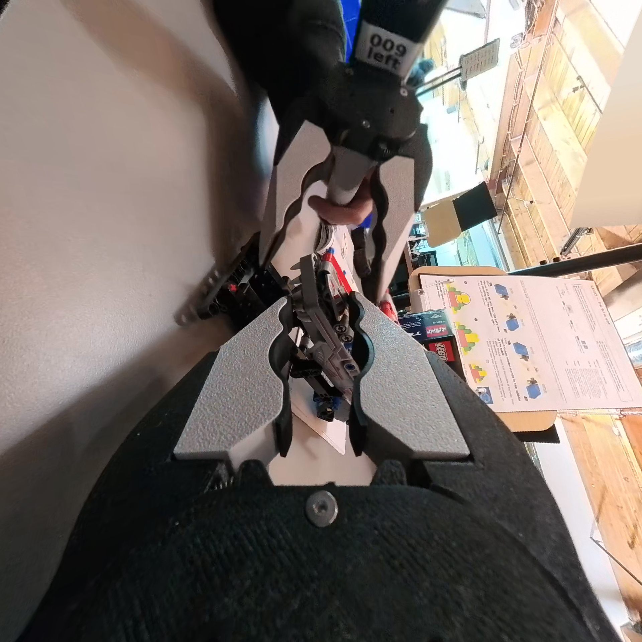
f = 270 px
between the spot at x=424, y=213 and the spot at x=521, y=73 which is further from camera The spot at x=521, y=73
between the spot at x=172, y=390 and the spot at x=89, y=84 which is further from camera The spot at x=89, y=84
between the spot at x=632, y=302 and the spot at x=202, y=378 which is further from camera The spot at x=632, y=302
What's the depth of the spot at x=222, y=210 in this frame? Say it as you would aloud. Eighteen centimetres
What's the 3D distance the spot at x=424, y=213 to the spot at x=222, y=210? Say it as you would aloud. Two hundred twenty-five centimetres
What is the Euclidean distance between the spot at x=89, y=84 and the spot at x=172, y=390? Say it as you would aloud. Fourteen centimetres
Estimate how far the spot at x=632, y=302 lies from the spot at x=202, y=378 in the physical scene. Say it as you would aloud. Four hundred forty-three centimetres
